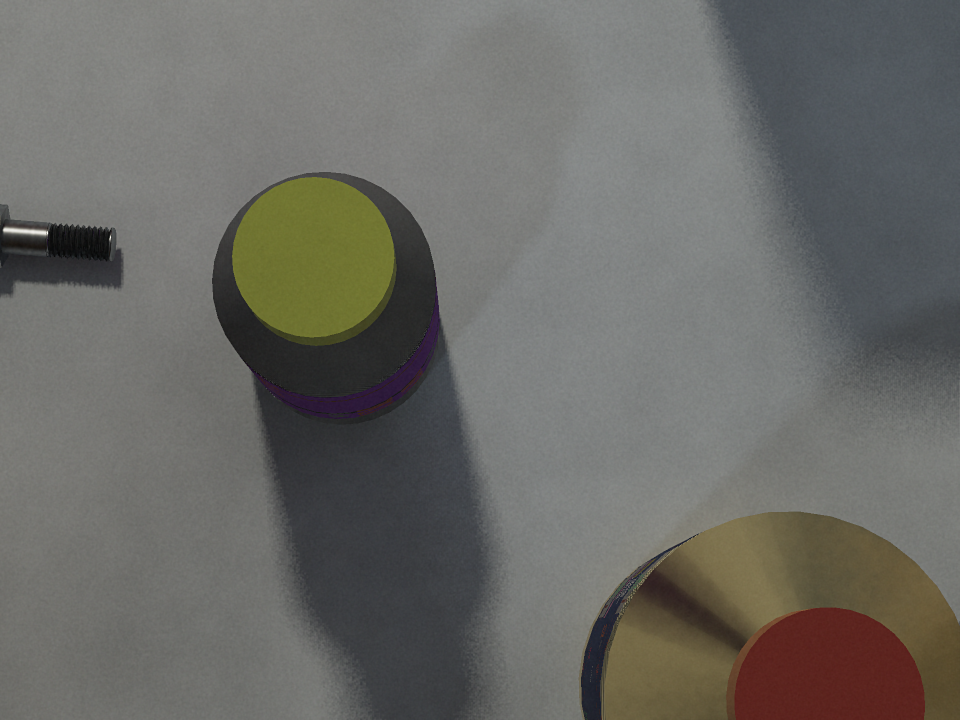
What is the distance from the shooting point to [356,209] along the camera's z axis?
18.28 inches

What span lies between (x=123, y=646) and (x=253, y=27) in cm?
14.3

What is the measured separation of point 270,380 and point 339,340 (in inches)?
1.15

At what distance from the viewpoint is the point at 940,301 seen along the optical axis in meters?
0.566

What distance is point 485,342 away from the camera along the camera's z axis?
565 millimetres

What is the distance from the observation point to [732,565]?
433 mm

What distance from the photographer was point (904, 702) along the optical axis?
0.393 m

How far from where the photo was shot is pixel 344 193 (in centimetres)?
46.5

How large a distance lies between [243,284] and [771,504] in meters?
0.154

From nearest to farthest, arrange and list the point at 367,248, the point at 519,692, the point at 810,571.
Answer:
the point at 810,571, the point at 367,248, the point at 519,692

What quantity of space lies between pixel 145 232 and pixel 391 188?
57 millimetres

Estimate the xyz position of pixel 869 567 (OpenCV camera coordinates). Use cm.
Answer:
(6.7, 3.6, 43.4)

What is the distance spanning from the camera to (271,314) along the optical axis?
462mm

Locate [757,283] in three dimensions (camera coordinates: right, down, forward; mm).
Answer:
(63, -17, 567)

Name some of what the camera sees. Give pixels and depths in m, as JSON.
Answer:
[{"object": "bolt", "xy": [54, 239], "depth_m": 0.559}]

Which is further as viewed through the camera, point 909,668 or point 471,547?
point 471,547

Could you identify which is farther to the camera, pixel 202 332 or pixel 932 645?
pixel 202 332

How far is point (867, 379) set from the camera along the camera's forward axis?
0.564m
